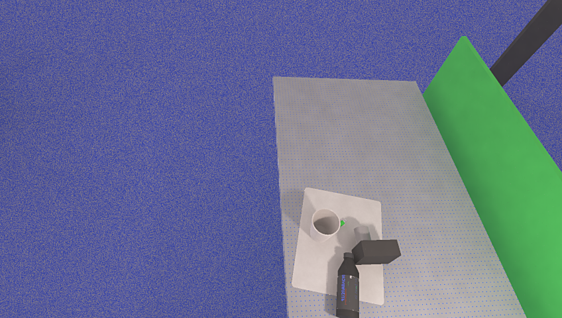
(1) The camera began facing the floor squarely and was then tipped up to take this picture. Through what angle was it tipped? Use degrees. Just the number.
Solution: 35
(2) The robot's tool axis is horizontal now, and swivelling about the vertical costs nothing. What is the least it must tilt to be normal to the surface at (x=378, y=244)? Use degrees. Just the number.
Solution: 90
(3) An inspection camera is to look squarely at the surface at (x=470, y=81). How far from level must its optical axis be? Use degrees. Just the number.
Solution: 0
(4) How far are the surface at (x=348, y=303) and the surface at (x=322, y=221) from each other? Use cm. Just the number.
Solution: 23.8
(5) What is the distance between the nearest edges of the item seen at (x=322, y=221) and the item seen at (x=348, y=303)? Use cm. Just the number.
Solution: 5.8
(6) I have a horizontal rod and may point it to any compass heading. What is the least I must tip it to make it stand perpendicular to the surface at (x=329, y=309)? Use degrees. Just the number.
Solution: 90
